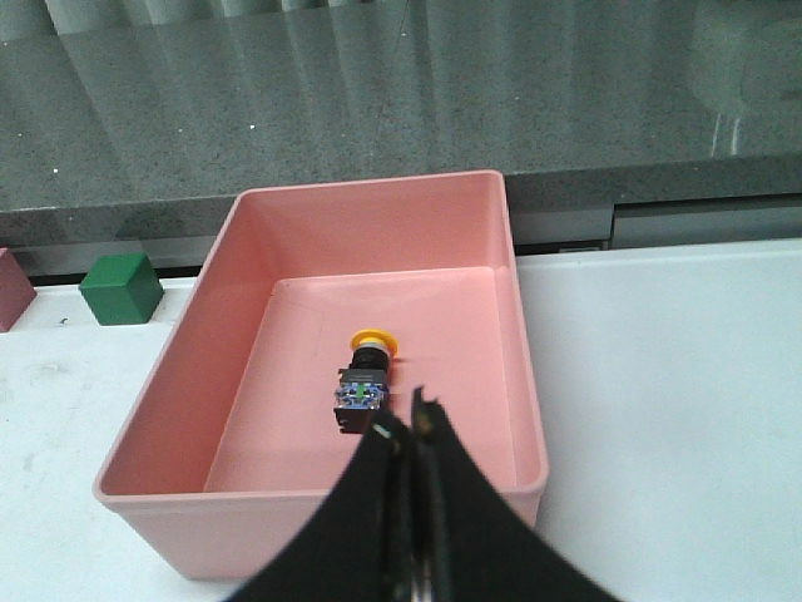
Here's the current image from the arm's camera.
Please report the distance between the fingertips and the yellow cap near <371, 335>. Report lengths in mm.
376 millimetres
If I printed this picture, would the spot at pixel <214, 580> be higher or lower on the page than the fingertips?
Lower
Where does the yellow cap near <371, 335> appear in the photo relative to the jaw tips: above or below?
Above
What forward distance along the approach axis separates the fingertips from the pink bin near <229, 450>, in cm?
28.8 centimetres
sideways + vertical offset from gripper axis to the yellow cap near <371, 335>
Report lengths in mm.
Left by 26 millimetres / down by 138 millimetres
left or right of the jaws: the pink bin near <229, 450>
Left
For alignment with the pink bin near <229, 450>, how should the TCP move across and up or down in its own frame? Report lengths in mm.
Left by 129 millimetres / down by 204 millimetres
